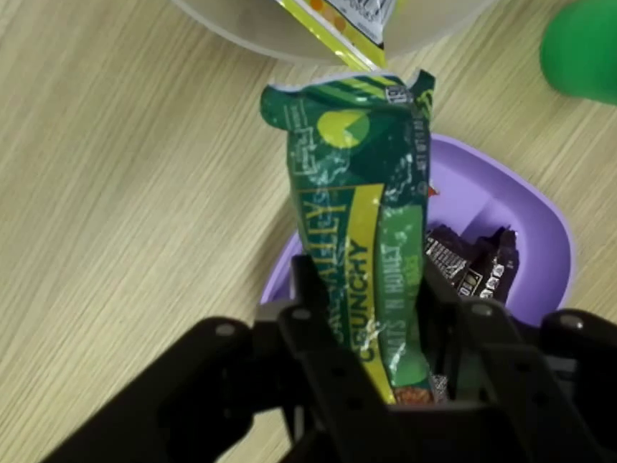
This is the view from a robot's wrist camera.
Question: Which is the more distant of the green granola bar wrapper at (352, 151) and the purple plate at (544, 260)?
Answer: The purple plate.

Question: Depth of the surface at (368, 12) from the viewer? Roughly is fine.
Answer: 20 cm.

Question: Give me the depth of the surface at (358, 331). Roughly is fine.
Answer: 15 cm.

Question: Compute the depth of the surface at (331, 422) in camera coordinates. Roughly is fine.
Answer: 8 cm.

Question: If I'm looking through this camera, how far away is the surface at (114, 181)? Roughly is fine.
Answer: 29 cm.

